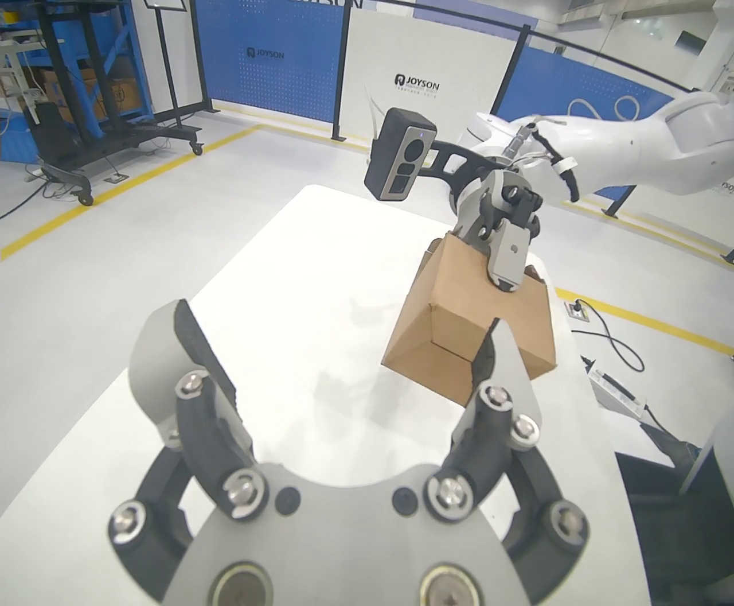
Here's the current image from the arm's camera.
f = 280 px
dist the spot at 456,67 to the spot at 153,155? (Unit: m) Format: JSON
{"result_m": 2.59}
the spot at 433,98 or the spot at 337,318 nearer to camera
Format: JSON
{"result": "spot at 337,318"}
Please report the distance between the lens and the spot at 257,54. (Unit: m) Format: JSON
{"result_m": 2.52}
distance camera the spot at 448,73
(Unit: m) Format: JSON
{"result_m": 2.26}
